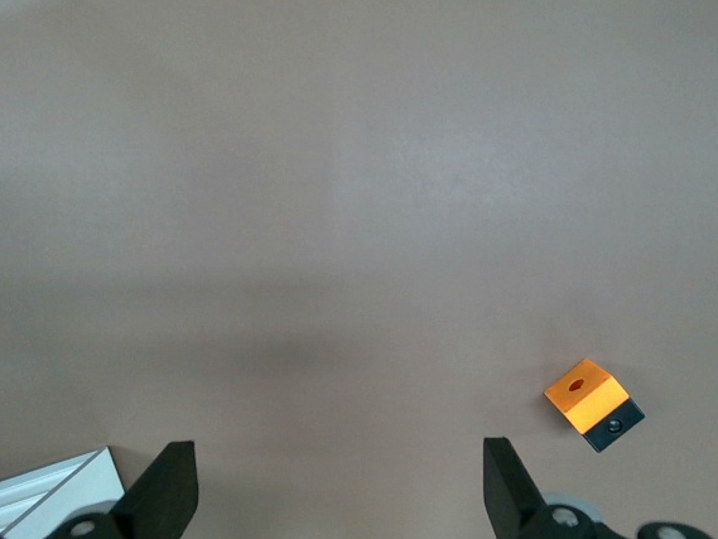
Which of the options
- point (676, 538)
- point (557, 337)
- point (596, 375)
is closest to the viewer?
point (676, 538)

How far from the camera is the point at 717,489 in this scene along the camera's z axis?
63.4cm

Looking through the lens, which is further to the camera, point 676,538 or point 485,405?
point 485,405

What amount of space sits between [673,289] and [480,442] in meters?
0.316

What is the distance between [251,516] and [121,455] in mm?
195

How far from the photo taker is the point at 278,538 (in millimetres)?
671

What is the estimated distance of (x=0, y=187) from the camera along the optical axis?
2.074 feet

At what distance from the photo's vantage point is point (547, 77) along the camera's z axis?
585 mm

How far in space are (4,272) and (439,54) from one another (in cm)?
62.2

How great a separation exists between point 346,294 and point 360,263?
44mm

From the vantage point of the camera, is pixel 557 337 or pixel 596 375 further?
pixel 557 337

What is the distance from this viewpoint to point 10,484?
0.657 meters

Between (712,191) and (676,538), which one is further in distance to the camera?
(712,191)

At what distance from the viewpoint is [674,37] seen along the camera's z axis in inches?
22.51

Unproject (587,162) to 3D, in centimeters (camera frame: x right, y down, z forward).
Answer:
(28.3, -13.3, 59.4)

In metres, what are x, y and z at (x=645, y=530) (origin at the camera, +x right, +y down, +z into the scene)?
(0.057, 0.052, 0.095)

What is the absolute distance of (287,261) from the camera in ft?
2.056

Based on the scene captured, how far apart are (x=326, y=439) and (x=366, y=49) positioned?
501 millimetres

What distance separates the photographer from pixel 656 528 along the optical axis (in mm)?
95

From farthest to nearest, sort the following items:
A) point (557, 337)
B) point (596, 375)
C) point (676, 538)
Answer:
1. point (557, 337)
2. point (596, 375)
3. point (676, 538)

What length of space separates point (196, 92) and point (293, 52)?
0.130m

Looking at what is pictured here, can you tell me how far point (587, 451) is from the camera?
63.6cm

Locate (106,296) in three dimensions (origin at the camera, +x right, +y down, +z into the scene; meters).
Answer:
(-0.329, 0.035, 0.643)
